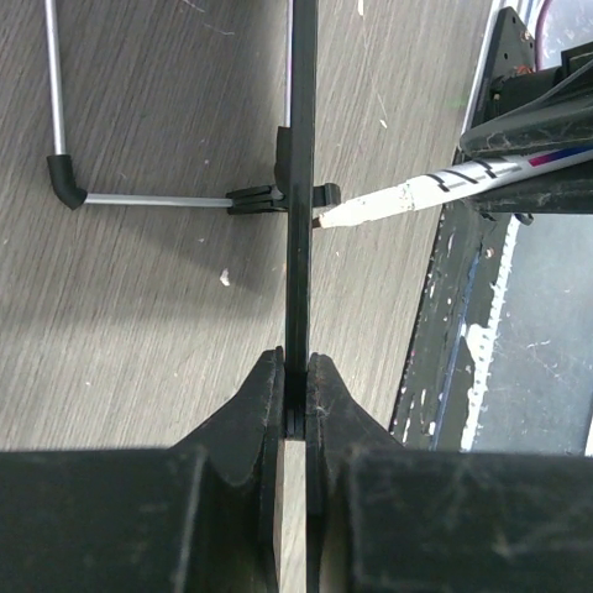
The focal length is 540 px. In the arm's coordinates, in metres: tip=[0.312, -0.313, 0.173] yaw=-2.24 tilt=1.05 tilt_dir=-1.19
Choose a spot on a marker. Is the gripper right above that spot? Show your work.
Marker: at (445, 185)
Where the gripper would land: (91, 331)
Offset right in the picture ≈ 0.044 m
Offset up in the picture ≈ 0.053 m
Picture right, in the arm's axes = (cos(yaw), sin(yaw)) = (cos(-2.24), sin(-2.24)) = (-0.620, -0.784)
Picture up, in the arm's axes = (-sin(yaw), cos(yaw)) = (0.784, -0.620)
Move = offset right × picture right + offset up × picture up = 0.044 × (-0.620, -0.784) + 0.053 × (0.784, -0.620) = (0.014, -0.067) m
New position = tip + move = (0.312, -0.313) + (0.014, -0.067) = (0.326, -0.380) m
Distance to move = √(0.014² + (-0.067)²) = 0.068 m
Lined up (within 0.02 m)? 0.068 ≥ 0.02, so no
